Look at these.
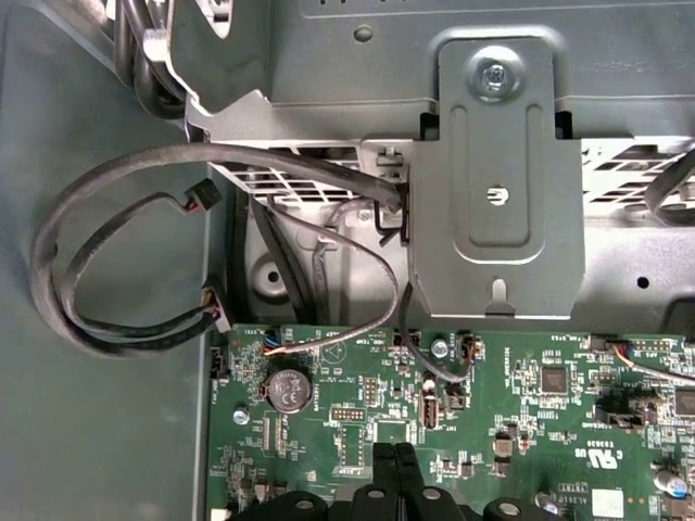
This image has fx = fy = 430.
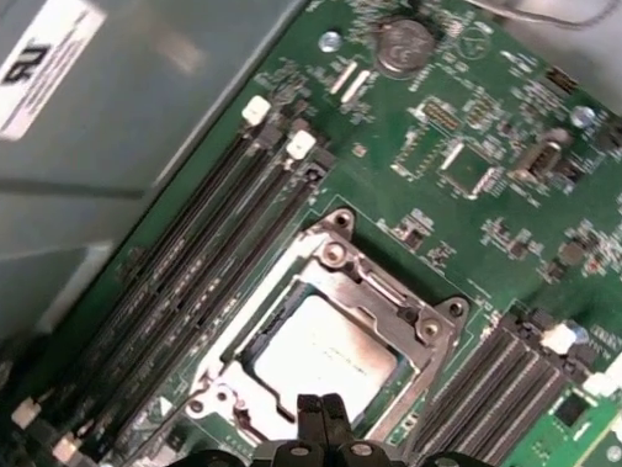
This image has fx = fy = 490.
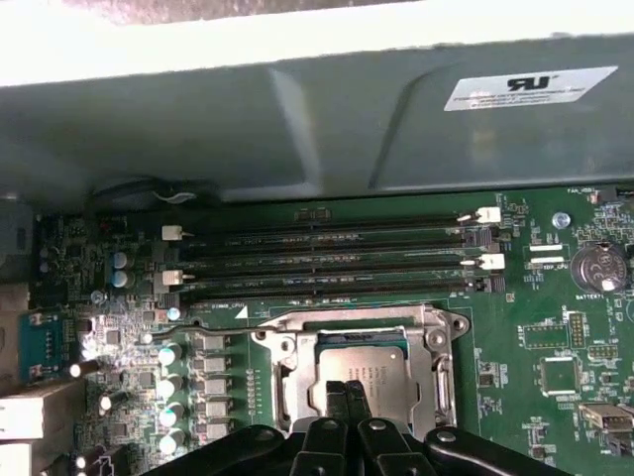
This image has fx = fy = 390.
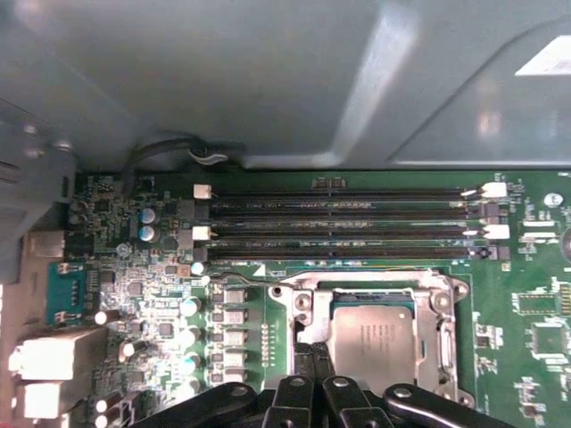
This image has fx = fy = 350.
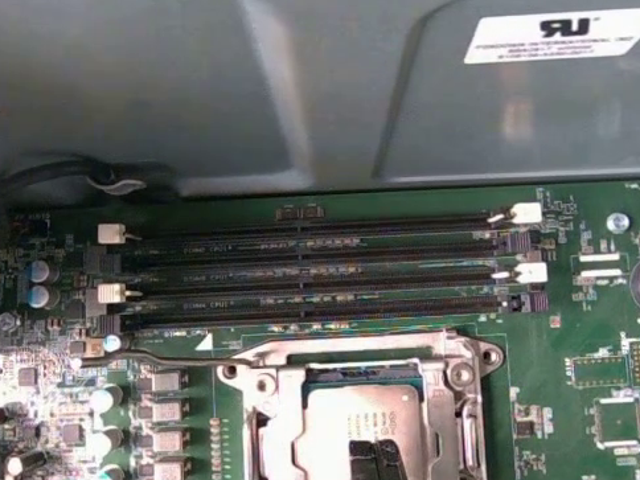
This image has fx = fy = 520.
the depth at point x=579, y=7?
~7.9 cm.
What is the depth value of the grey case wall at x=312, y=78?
~10.4 cm.
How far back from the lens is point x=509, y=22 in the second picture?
~20.2 cm.
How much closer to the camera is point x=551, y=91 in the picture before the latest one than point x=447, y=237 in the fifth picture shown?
9.1 cm.
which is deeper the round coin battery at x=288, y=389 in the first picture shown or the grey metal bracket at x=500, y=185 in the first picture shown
The round coin battery.
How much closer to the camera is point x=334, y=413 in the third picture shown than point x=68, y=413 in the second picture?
7.1 cm.
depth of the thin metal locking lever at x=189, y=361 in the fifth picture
~18.5 cm.
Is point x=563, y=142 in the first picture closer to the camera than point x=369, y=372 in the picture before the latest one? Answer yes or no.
Yes.
